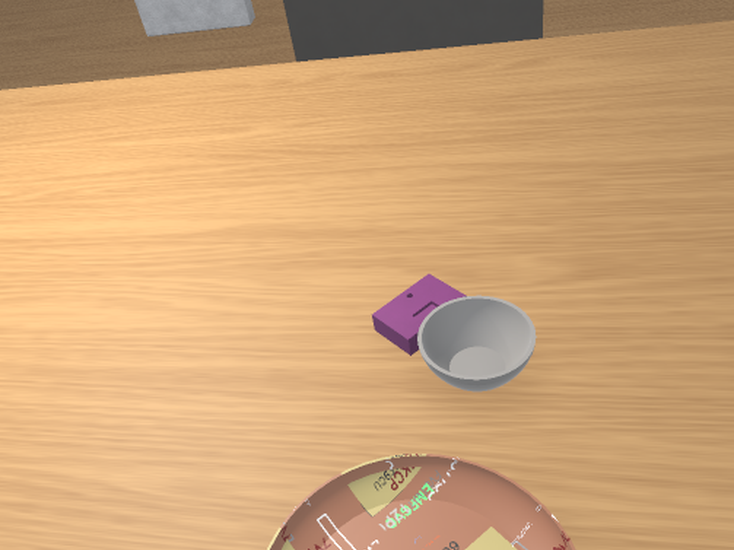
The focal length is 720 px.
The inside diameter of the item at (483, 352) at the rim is 9.1 centimetres.
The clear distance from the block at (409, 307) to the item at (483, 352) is 1.5 centimetres.
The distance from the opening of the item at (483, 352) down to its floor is 4.0 centimetres.
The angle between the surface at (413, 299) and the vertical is 89°.
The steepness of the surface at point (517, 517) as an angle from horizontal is 32°.
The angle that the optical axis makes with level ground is 40°.
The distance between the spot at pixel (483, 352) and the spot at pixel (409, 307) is 8.3 centimetres.
